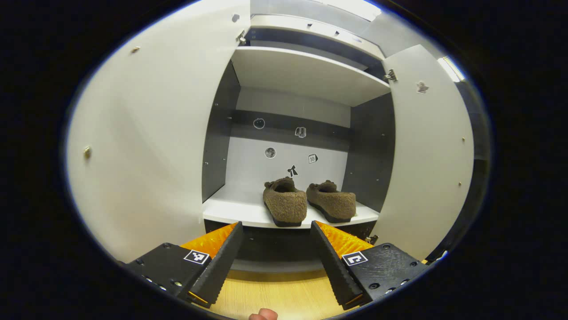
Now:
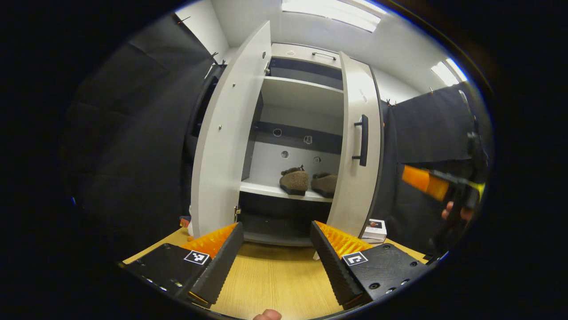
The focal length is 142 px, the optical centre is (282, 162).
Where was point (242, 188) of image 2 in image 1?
[206, 216]
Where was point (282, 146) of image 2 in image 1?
[266, 142]
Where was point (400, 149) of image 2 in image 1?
hidden
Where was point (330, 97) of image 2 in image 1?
[334, 75]
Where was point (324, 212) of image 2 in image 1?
hidden
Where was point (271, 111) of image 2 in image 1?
[251, 95]
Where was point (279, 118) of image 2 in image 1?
[262, 105]
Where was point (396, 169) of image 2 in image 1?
hidden
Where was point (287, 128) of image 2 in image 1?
[273, 117]
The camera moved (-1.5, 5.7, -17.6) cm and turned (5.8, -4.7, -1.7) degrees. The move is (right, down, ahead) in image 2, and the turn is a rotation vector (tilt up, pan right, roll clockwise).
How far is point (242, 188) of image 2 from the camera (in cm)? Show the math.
Same point in image 1: (206, 216)
Lens distortion: too large to triangulate
Estimated depth ≈ 43.2 cm
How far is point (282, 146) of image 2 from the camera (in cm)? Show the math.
Same point in image 1: (266, 142)
Lens distortion: small
Without the rotation = (266, 142) rotated by (-5.8, 4.7, 1.7) degrees = (278, 156)
Disparity in y = 156 - 146 = 10 px
Pixels from centre = 156 - 162 = -6 px
Depth = (focal length * move down - pixels from centre * move ahead) / disparity = (142 * 5.7 - (-6) * (-17.6)) / 10 = (809.4 - 105.6) / 10 = 703.8 / 10 = 70.4 cm
